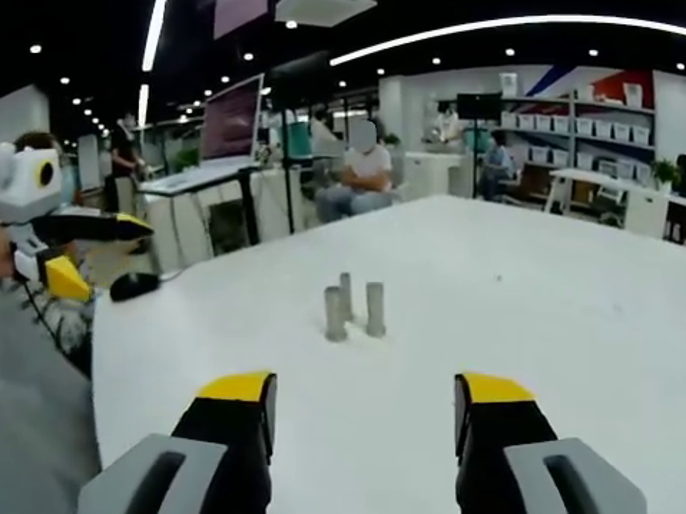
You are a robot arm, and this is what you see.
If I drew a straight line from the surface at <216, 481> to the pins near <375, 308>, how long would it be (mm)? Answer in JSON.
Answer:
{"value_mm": 300}
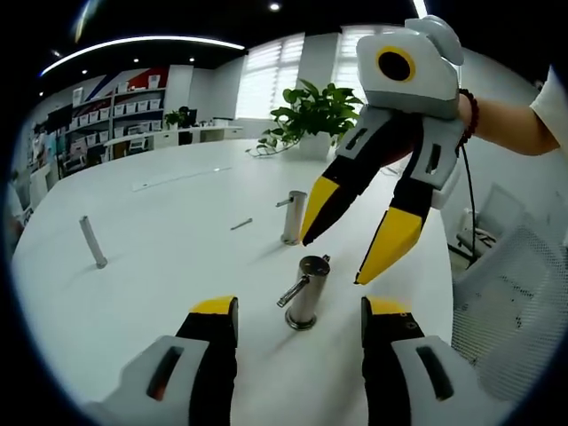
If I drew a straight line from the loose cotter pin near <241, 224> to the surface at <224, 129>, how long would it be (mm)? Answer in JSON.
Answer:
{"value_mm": 3218}
